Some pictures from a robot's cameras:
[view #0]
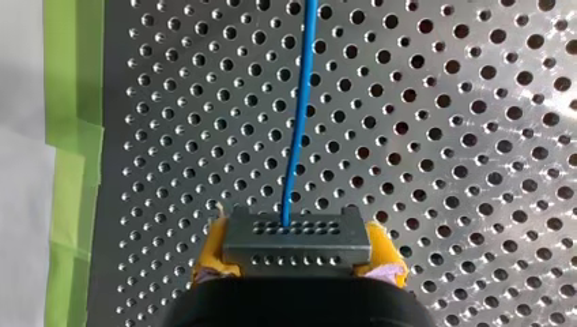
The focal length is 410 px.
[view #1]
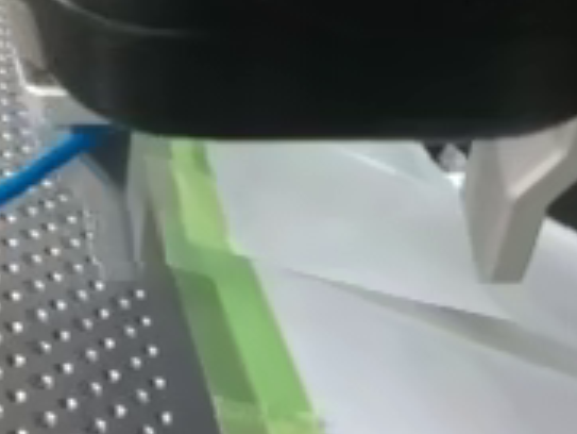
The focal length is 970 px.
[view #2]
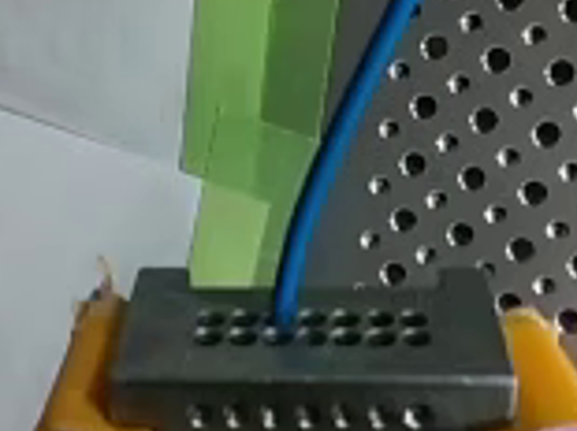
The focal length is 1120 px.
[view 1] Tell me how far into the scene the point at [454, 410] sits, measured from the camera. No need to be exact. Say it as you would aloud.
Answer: forty-nine centimetres
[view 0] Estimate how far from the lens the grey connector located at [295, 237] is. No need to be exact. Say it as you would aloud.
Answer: eleven centimetres
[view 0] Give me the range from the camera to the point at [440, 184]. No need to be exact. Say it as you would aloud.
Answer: twenty-six centimetres
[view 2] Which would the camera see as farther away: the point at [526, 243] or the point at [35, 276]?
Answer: the point at [35, 276]
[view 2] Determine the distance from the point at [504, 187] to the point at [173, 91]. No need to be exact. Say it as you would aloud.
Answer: twelve centimetres
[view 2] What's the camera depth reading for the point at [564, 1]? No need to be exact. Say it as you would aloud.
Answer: thirty-four centimetres
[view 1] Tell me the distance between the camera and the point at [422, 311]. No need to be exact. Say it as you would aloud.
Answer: fifty-eight centimetres
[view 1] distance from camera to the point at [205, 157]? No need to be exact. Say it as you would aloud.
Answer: sixty-one centimetres
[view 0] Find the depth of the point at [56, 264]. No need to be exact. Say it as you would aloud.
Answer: thirty-five centimetres
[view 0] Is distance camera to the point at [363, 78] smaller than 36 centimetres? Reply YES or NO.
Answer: YES
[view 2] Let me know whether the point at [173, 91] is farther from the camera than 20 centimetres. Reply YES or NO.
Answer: YES
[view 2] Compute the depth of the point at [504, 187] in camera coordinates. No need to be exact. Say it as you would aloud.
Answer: thirty-six centimetres
